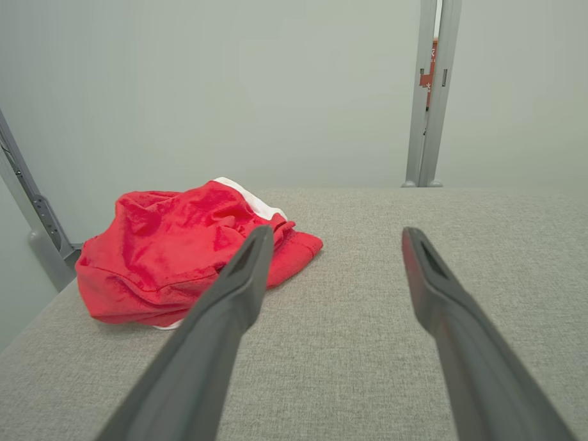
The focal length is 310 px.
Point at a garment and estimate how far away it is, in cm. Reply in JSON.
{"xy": [150, 264], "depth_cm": 24.6}
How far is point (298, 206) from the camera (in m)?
0.415
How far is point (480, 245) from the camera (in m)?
0.318
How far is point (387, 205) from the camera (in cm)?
40.5
